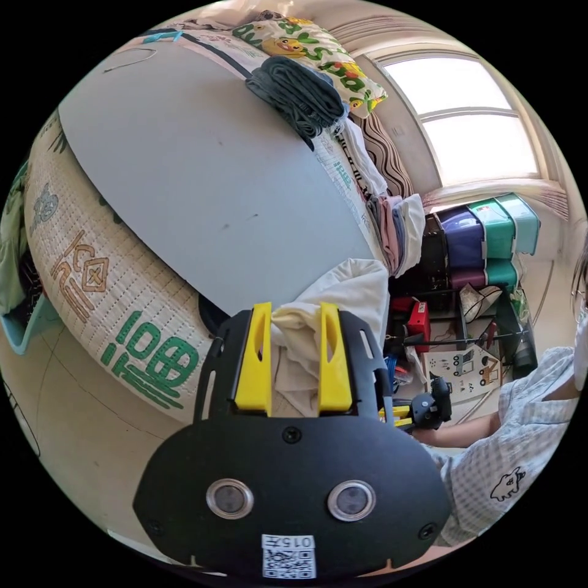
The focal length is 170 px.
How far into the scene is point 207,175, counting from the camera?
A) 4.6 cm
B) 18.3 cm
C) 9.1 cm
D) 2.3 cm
B
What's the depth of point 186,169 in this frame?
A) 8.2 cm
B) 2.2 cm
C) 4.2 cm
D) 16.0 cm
D
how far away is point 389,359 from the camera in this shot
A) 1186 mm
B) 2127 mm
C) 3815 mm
A
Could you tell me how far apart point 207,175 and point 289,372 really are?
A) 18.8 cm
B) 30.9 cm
B
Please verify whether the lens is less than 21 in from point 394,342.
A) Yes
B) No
B
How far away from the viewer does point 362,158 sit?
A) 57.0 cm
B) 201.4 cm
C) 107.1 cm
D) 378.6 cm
A
